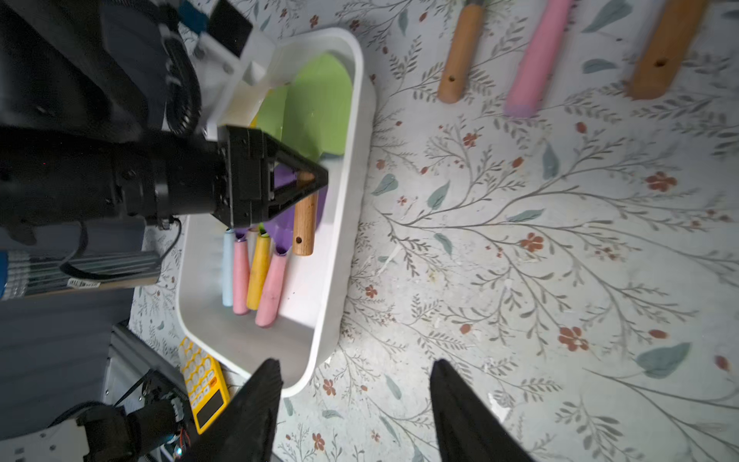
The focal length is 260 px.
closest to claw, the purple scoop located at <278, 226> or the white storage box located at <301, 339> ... the purple scoop
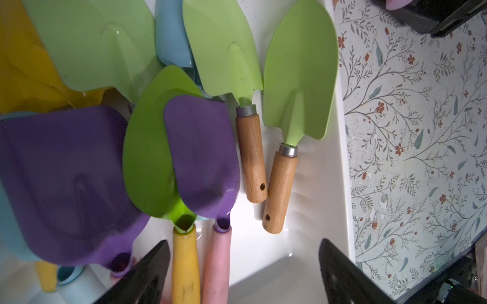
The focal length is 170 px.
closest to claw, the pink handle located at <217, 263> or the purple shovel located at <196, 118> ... the pink handle
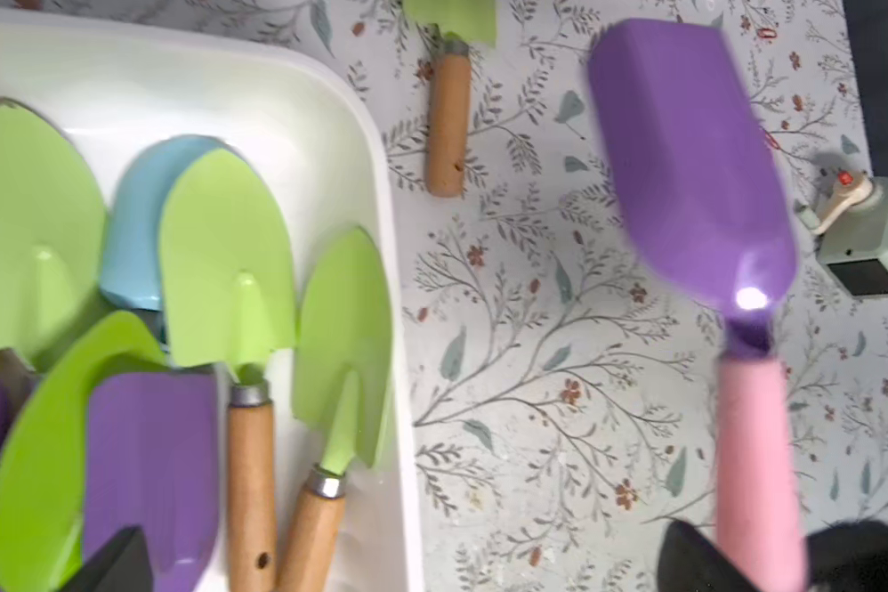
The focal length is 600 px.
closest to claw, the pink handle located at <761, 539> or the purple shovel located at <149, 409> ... the pink handle
